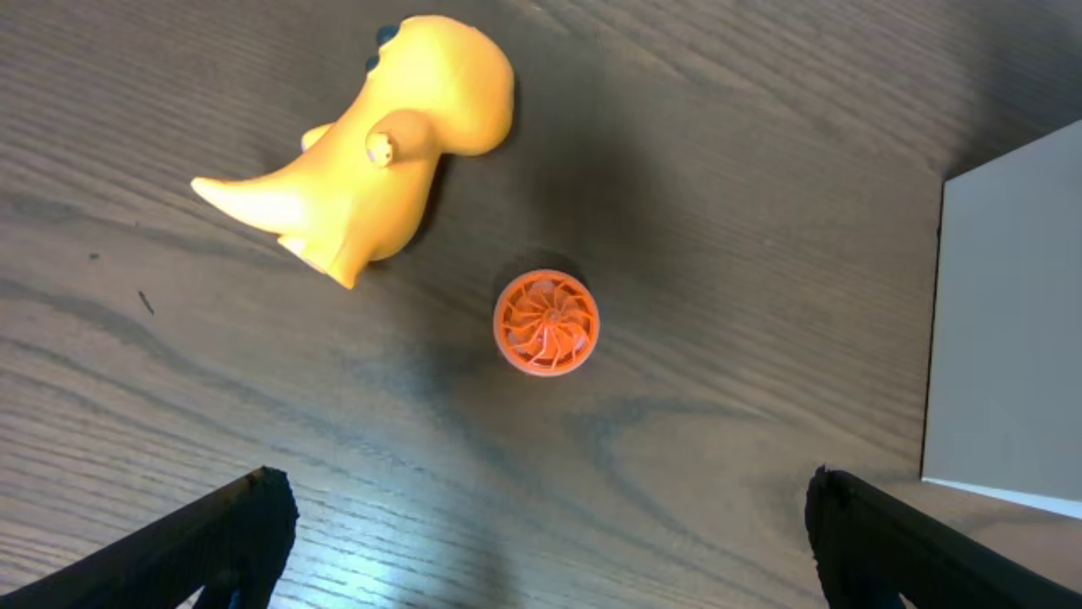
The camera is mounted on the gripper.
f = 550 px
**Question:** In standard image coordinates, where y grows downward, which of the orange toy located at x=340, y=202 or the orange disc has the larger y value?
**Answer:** The orange disc.

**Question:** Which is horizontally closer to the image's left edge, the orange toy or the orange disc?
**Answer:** The orange toy.

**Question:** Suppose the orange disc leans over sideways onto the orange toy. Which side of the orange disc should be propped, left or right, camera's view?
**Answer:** Left.

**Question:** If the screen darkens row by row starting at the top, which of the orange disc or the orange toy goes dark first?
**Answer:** The orange toy.

